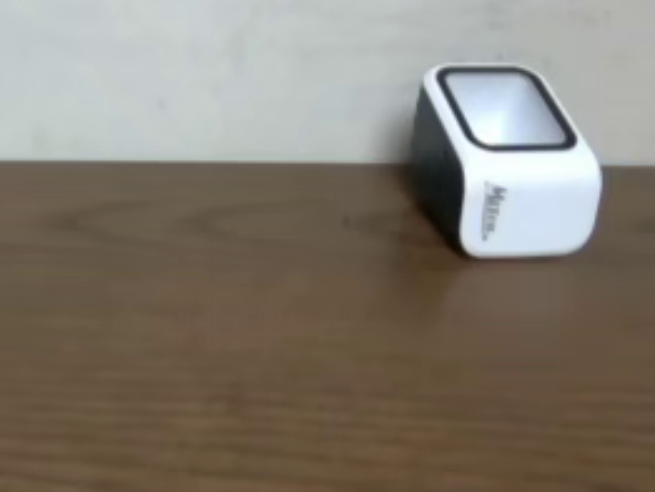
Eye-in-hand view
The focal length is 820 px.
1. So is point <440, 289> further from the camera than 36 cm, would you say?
yep
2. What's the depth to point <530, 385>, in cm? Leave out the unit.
42.5
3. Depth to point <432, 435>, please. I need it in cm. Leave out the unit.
38.1
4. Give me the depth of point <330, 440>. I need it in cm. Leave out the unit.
36.9
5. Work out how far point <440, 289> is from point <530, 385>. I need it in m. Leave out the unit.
0.090
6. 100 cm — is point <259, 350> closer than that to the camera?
yep
